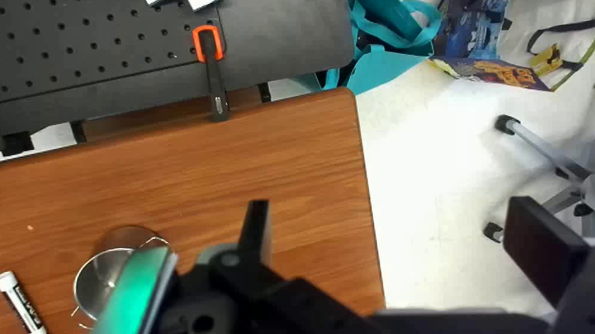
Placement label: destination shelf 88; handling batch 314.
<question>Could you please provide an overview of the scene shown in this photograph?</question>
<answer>The photograph looks down on a wooden surface holding a metal container and a marker, with part of a dark gripper visible at the bottom. A dark grey surface with rows of holes lies along the top, with an orange and black object at its edge. To the right is a pale floor with teal and colourful bags and part of a wheeled base.</answer>
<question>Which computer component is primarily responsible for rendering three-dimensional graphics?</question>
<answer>The graphics processing unit</answer>
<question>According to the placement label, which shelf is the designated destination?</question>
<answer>The designated destination is shelf 88.</answer>
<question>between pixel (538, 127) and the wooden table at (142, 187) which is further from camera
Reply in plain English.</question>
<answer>My answer is pixel (538, 127).</answer>
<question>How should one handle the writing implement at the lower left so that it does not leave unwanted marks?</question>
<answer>It should be held by its barrel, with the cap kept firmly in place.</answer>
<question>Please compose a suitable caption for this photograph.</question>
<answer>A robotic gripper is positioned above a wooden work surface in a cluttered room.</answer>
